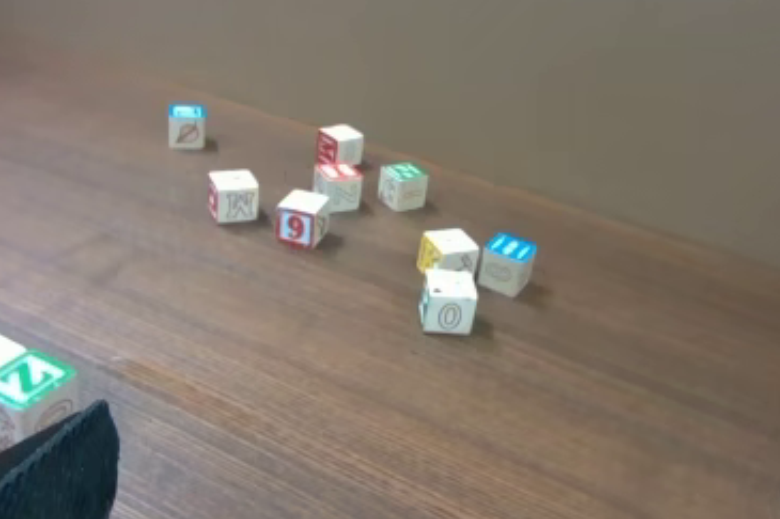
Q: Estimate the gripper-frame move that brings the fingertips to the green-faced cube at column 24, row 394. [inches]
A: The TCP reaches the green-faced cube at column 24, row 394 after a tool-frame translation of 7.3 in left, 5.1 in down and 6.3 in forward.
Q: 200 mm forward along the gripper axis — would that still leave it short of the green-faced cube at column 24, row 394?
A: no
